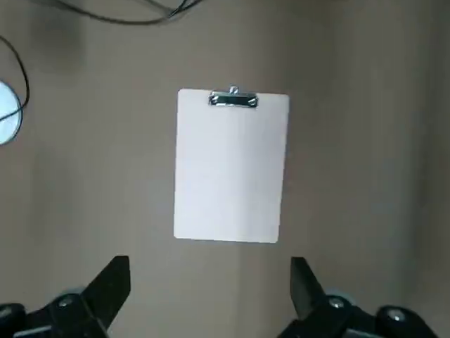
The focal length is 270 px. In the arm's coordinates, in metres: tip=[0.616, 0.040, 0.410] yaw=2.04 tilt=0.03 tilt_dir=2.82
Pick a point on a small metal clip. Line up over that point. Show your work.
Small metal clip: pixel (232, 98)
Spot straight below the gripper: (220, 177)
Offset right in the picture: about 0.025 m
Offset up in the picture: about 0.157 m
Picture right, in the arm's axes = (cos(yaw), sin(yaw)) = (cos(2.04), sin(2.04)) = (-0.452, 0.892)
Picture up, in the arm's axes = (-sin(yaw), cos(yaw)) = (-0.892, -0.452)
Move = offset right * picture right + offset up * picture up = 0.025 * (-0.452, 0.892) + 0.157 * (-0.892, -0.452) = (-0.151, -0.049) m
Target = tip + move = (0.616, 0.040) + (-0.151, -0.049) = (0.465, -0.009) m
Length of the move = sqrt((-0.151)^2 + (-0.049)^2) = 0.159 m
Lined up already (within 0.02 m)? 0.159 >= 0.02, so no
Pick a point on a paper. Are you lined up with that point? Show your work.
Paper: pixel (230, 147)
Spot straight below the gripper: (220, 177)
Offset right in the picture: about 0.020 m
Offset up in the picture: about 0.060 m
Picture right, in the arm's axes = (cos(yaw), sin(yaw)) = (cos(2.04), sin(2.04)) = (-0.452, 0.892)
Picture up, in the arm's axes = (-sin(yaw), cos(yaw)) = (-0.892, -0.452)
Move = offset right * picture right + offset up * picture up = 0.020 * (-0.452, 0.892) + 0.060 * (-0.892, -0.452) = (-0.063, -0.009) m
Target = tip + move = (0.616, 0.040) + (-0.063, -0.009) = (0.553, 0.031) m
Length of the move = sqrt((-0.063)^2 + (-0.009)^2) = 0.064 m
Lined up (within 0.02 m)? 0.064 >= 0.02, so no
